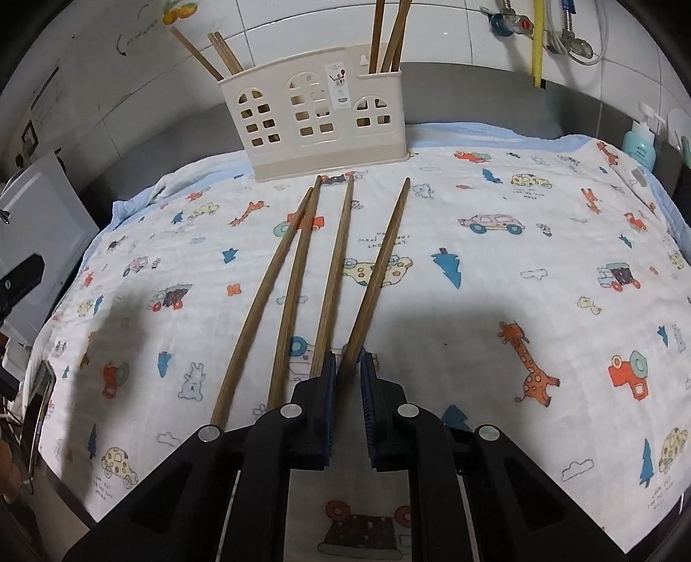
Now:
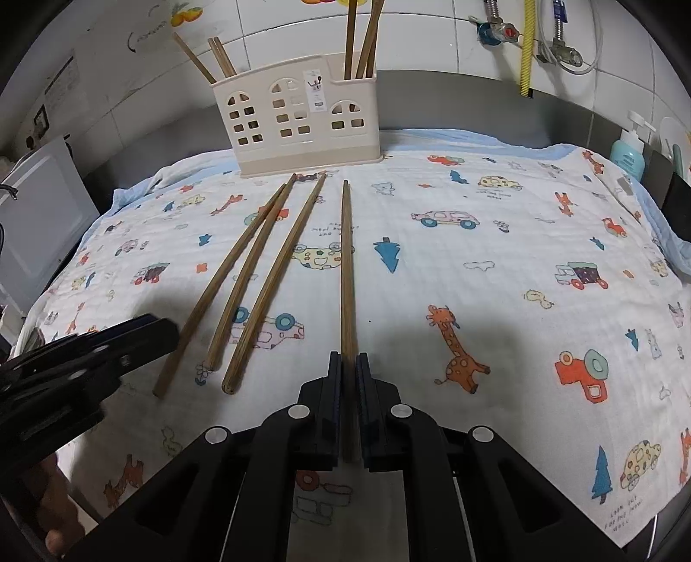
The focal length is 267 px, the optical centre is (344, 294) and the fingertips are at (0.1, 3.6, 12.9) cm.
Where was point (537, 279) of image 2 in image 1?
[584, 284]
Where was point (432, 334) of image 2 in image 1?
[506, 352]
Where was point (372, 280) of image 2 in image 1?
[438, 297]
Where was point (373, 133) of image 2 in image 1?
[400, 130]
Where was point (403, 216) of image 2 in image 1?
[451, 223]
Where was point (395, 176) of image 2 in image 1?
[429, 176]
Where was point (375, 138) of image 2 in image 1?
[402, 135]
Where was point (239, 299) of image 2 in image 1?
[291, 326]
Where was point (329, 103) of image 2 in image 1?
[353, 98]
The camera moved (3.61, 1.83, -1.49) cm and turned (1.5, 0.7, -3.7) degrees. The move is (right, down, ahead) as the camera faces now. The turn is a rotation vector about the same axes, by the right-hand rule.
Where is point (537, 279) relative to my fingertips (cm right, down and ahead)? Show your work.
Same point in image 1: (584, 284)
Lens distortion: too large to triangulate
Depth by eye ≈ 14.9 cm
Right of the camera ≈ 13.4 cm
Down from the camera ≈ -1.0 cm
From the fingertips = (right, down, depth) − fingertips = (13.4, -1.0, 14.9) − (0.1, 3.6, 12.9) = (13.3, -4.6, 2.0) cm
Would closing now pinch that exact spot? no
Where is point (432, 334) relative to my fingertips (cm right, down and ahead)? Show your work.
Same point in image 1: (506, 352)
Lens distortion: too large to triangulate
Depth by eye ≈ 13.6 cm
Right of the camera ≈ 4.7 cm
Down from the camera ≈ 2.2 cm
From the fingertips = (right, down, depth) − fingertips = (4.7, 2.2, 13.6) − (0.1, 3.6, 12.9) = (4.6, -1.4, 0.7) cm
Would closing now pinch that exact spot? maybe
